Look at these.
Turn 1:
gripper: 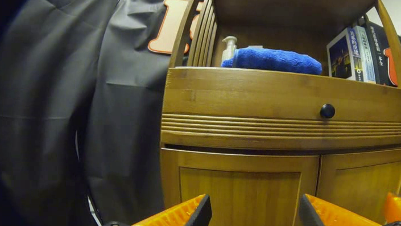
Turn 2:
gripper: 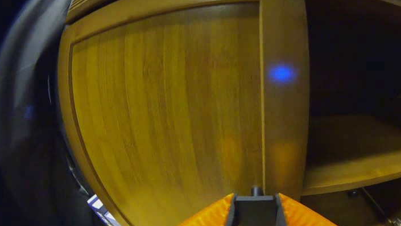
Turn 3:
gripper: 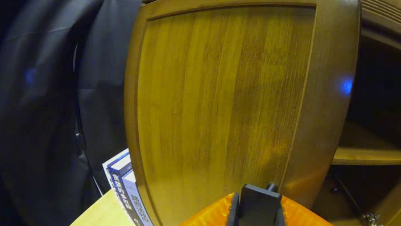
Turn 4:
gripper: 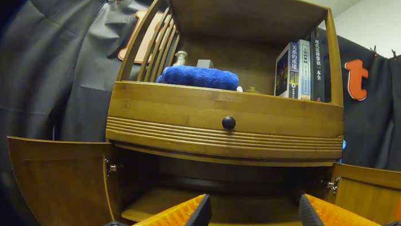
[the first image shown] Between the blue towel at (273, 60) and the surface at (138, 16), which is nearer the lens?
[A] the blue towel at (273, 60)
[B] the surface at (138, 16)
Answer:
A
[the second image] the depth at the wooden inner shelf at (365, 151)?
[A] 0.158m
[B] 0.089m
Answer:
A
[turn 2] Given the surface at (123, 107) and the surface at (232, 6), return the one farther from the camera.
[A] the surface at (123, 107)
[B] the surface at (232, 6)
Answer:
A
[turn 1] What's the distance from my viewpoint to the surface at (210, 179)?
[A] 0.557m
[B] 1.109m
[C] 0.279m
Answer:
C
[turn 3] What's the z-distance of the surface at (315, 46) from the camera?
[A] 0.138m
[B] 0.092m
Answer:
B
